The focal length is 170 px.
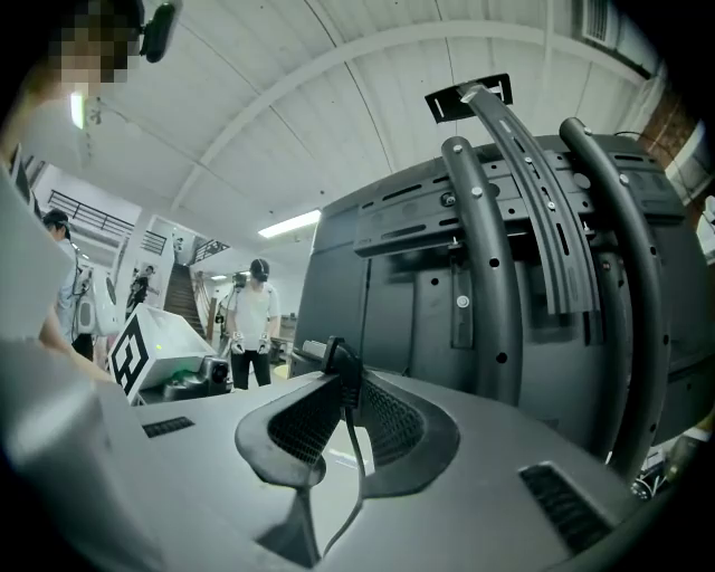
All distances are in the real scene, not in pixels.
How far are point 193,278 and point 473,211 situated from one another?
7171mm

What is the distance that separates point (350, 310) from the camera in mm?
408

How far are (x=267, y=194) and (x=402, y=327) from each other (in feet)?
8.690

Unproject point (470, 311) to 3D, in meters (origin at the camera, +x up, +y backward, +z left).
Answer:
(-0.037, -0.220, -0.175)

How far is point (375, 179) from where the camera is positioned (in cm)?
187.2

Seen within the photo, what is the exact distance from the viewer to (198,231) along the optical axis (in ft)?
8.681

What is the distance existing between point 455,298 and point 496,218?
13.4 centimetres

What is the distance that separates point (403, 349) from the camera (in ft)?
0.985

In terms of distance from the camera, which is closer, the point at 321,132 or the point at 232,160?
the point at 321,132

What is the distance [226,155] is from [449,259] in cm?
245.8

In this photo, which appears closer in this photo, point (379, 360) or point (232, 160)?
point (379, 360)

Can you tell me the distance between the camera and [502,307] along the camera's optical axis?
5.08 inches

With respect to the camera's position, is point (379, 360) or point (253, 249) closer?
point (379, 360)

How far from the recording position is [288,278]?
186.60 inches

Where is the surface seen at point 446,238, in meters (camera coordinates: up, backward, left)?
(0.073, -0.237, -0.145)

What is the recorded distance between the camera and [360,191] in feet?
1.839

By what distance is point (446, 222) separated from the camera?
0.231m

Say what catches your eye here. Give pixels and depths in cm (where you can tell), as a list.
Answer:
- screen stand [492, 258]: 14.3 cm
- cable [361, 472]
